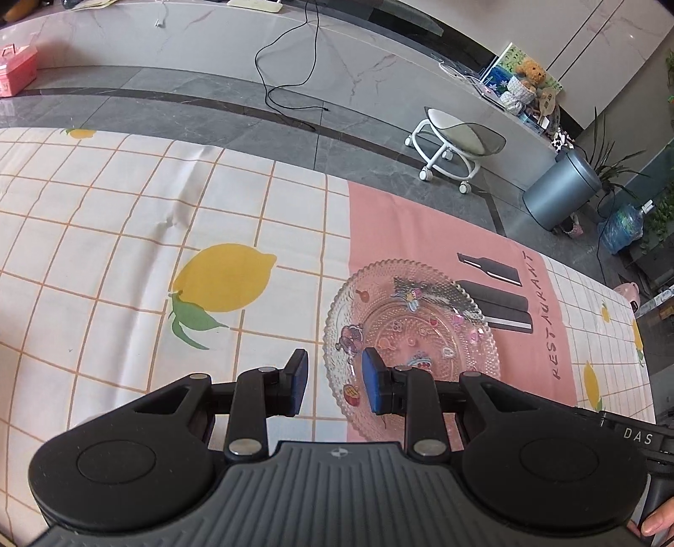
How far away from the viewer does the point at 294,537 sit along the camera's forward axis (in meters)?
0.036

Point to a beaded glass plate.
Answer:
[410,337]

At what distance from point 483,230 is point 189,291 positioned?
30.9 cm

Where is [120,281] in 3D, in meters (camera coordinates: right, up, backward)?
(-0.137, 0.000, -0.163)

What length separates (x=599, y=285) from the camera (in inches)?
17.01

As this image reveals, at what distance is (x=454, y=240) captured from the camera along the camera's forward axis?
11.67 inches

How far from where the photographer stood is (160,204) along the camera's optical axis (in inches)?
7.80

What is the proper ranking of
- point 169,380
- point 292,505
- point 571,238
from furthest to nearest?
point 571,238 → point 169,380 → point 292,505

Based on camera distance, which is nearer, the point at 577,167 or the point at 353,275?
the point at 353,275

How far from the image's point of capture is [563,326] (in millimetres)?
311

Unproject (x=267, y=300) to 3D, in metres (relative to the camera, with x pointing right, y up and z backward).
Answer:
(-0.045, -0.012, -0.196)

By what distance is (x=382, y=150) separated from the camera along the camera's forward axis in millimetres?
1052

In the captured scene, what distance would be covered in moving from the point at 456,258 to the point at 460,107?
3.636 ft

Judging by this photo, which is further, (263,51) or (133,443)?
(263,51)

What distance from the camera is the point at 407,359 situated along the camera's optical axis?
0.213 m

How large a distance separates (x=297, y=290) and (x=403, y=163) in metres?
0.984

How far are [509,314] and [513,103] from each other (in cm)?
133.0

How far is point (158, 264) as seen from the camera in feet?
0.586
